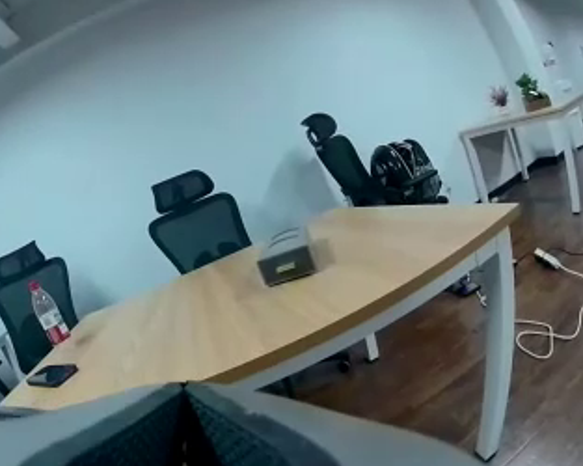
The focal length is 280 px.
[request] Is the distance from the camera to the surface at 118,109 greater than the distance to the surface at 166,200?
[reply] Yes
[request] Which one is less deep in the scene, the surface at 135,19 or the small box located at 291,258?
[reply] The small box located at 291,258, by the look of it.
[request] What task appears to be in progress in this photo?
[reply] No specific task is clearly evident, as the camera simply overlooks a table with a few objects resting on it.
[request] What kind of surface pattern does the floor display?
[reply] The floor displays a dark brown wood-plank pattern.
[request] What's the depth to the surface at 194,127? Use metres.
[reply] It's roughly 1.77 metres from the lens.
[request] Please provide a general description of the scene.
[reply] The photo shows an office-like room with a light wooden table, dark office chairs with headrests and a pale wall. Several items rest on the table, including a bottle, a dark phone-like object and a dark box-shaped object. In the background, plants stand on another table, and a white cable lies on the floor.
